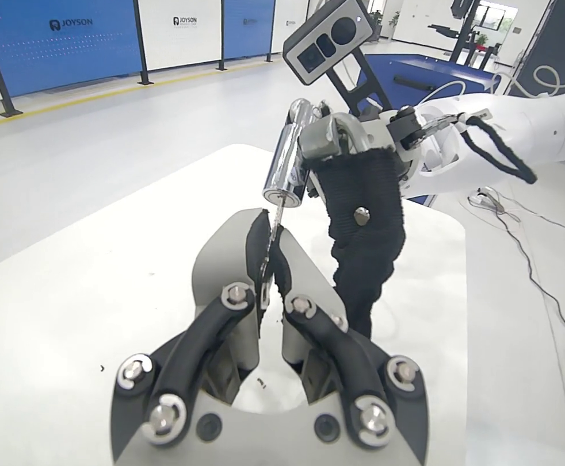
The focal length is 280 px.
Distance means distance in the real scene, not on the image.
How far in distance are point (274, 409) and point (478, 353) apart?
1.147m

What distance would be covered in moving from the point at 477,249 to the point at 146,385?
6.221ft

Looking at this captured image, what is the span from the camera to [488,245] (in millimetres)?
1612

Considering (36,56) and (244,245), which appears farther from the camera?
(36,56)

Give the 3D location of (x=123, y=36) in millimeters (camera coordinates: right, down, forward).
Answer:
(-1603, -1989, 2610)

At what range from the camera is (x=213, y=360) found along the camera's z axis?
0.077 m

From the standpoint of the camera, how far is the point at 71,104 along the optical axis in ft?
7.781

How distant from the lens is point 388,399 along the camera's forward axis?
0.070m

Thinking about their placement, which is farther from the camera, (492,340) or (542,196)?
(542,196)

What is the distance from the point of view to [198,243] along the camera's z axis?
436mm

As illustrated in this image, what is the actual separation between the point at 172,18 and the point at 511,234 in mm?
3940

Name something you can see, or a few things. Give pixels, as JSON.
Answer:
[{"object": "key", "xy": [277, 215]}]

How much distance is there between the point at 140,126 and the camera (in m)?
2.208

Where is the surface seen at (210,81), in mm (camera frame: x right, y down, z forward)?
(-949, -1998, 3541)

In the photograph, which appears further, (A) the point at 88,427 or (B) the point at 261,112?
(B) the point at 261,112

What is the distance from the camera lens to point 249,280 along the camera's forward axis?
0.101 meters

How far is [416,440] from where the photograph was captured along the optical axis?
61mm

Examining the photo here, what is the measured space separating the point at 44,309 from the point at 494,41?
6.570 m
